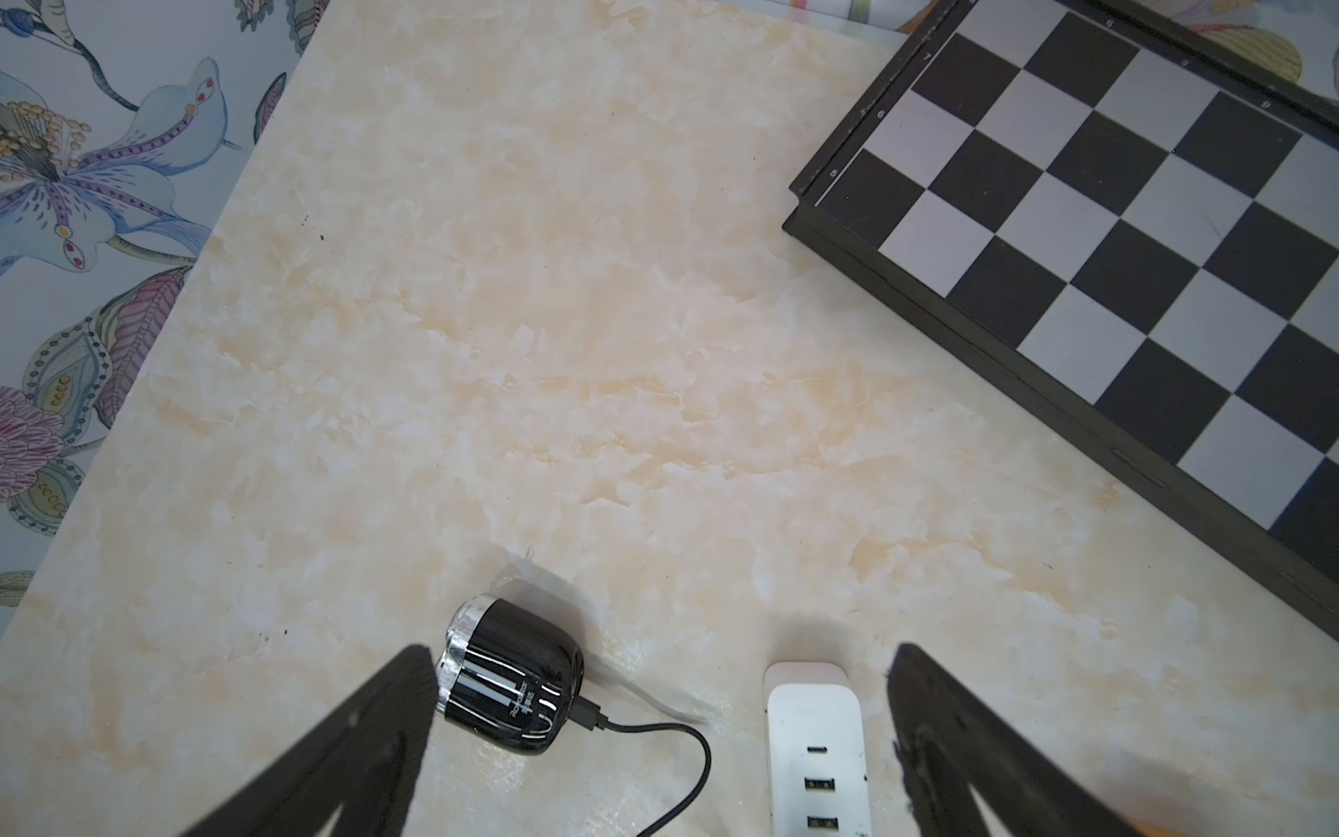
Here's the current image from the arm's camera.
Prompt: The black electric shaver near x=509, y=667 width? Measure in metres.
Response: Approximately 0.065 metres.

